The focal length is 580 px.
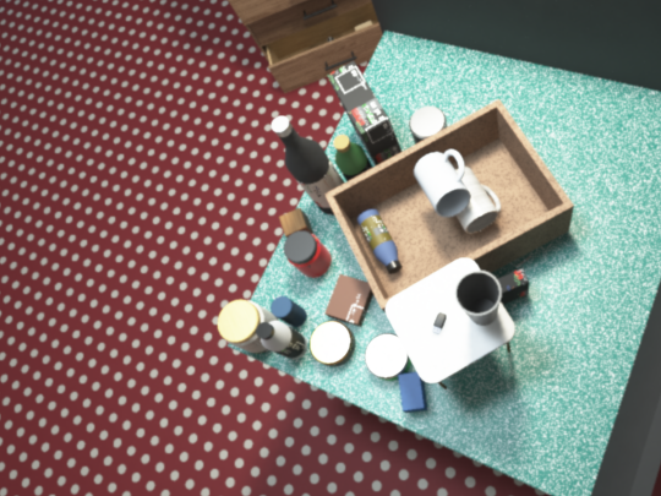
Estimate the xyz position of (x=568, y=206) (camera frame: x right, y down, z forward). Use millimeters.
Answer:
(413, -72, 970)

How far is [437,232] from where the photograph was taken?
1.154 m

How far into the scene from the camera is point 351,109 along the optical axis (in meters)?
1.078

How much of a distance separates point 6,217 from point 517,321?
2131 millimetres

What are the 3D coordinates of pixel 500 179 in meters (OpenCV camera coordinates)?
(0.345, -0.139, 1.151)

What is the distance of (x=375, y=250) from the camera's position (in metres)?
1.141

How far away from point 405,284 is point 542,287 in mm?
263

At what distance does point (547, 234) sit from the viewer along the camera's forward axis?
1.041 m

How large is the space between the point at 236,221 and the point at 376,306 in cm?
105.9

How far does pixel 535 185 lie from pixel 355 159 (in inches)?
13.89

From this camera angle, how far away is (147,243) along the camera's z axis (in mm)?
2179

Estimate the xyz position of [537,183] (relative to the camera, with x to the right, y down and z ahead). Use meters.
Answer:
(0.394, -0.124, 1.070)

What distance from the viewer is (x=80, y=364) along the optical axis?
208.8 cm

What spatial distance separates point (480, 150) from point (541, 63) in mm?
238

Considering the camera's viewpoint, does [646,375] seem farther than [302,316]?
No

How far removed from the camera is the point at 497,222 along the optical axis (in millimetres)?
1122

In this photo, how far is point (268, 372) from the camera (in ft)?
6.108

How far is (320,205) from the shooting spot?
1.204 metres

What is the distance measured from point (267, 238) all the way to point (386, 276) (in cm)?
93.9
